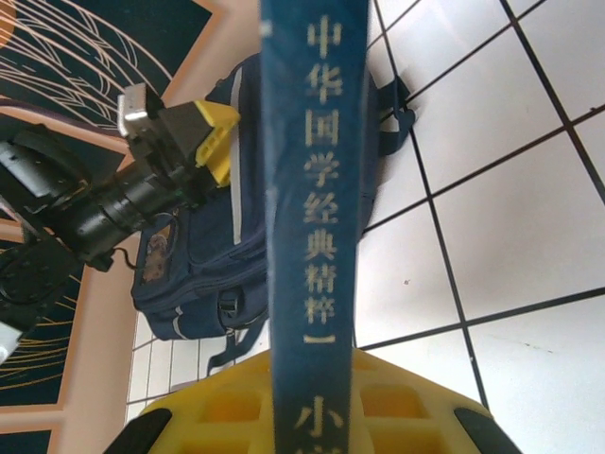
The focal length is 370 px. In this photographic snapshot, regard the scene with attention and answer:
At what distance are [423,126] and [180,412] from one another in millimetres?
307

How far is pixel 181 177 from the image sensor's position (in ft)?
1.114

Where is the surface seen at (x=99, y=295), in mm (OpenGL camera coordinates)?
(-442, -141, -810)

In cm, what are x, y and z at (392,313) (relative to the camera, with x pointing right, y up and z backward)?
(7.2, -6.6, -29.7)

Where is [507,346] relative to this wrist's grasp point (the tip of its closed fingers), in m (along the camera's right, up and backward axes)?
(0.124, -0.036, -0.134)

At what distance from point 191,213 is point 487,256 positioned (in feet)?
1.170

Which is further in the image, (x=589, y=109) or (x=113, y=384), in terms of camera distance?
(x=113, y=384)

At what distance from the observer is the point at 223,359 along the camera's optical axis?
46.4 centimetres

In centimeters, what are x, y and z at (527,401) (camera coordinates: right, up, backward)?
(12.9, -9.8, -21.2)

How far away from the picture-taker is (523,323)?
8.79 inches

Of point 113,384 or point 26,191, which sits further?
point 113,384

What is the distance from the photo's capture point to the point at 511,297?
0.232 metres

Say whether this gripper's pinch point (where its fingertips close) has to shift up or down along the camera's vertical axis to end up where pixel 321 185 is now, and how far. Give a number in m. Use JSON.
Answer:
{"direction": "up", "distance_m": 0.039}

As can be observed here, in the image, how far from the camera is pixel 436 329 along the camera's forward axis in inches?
10.45

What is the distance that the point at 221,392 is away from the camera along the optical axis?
7.0 centimetres

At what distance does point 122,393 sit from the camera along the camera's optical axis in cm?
74.9

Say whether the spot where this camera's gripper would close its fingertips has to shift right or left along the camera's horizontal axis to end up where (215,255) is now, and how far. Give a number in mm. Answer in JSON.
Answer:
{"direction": "left", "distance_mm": 92}

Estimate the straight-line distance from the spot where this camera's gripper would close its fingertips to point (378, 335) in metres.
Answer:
0.223

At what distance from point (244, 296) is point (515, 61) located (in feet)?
1.075

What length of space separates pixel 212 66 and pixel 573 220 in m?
0.507

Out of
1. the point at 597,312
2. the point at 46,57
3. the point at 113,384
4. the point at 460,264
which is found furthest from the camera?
the point at 113,384

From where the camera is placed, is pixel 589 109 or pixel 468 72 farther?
pixel 468 72

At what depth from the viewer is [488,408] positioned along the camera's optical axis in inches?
8.94

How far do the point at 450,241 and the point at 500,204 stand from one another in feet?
0.138

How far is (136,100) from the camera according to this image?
14.48 inches

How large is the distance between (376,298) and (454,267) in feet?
0.238

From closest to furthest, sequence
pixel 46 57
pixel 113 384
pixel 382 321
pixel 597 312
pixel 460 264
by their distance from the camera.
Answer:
1. pixel 597 312
2. pixel 460 264
3. pixel 382 321
4. pixel 46 57
5. pixel 113 384
